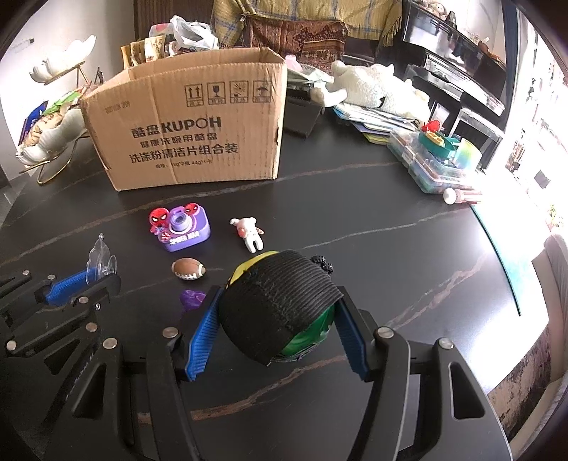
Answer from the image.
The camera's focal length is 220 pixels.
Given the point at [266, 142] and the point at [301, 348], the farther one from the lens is the point at [266, 142].
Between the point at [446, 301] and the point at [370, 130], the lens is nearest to the point at [446, 301].
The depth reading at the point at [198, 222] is 20.9 cm.
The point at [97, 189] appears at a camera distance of 25.6 cm.
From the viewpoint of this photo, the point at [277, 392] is 13.7 cm away.
